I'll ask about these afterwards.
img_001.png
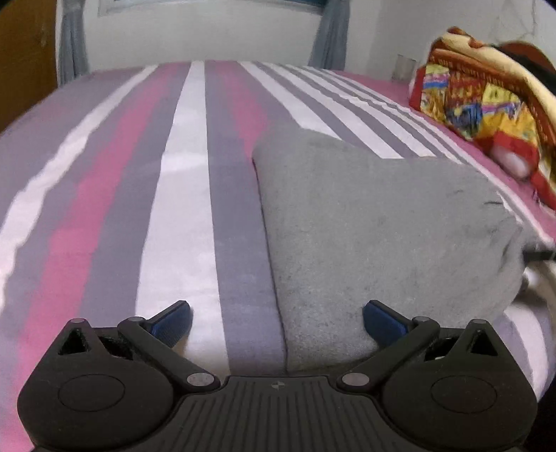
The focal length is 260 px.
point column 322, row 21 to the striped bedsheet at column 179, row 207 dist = 203.6 cm
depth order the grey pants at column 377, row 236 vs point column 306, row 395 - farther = the grey pants at column 377, row 236
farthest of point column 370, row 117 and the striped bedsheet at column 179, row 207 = point column 370, row 117
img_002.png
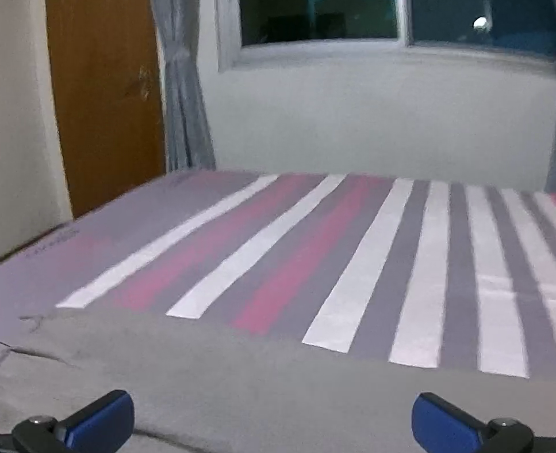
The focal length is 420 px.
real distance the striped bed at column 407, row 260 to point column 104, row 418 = 63.0 cm
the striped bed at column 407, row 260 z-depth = 67.5 cm
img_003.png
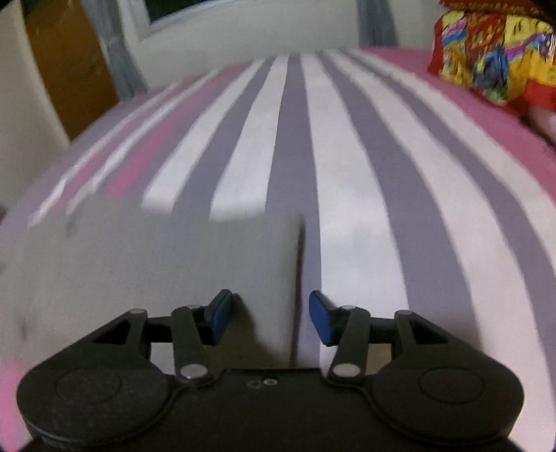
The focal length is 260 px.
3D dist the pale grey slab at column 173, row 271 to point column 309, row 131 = 24.4 cm
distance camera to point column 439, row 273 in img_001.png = 16.5 cm
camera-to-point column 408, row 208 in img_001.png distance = 20.3 cm
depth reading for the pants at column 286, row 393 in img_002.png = 39.5 cm
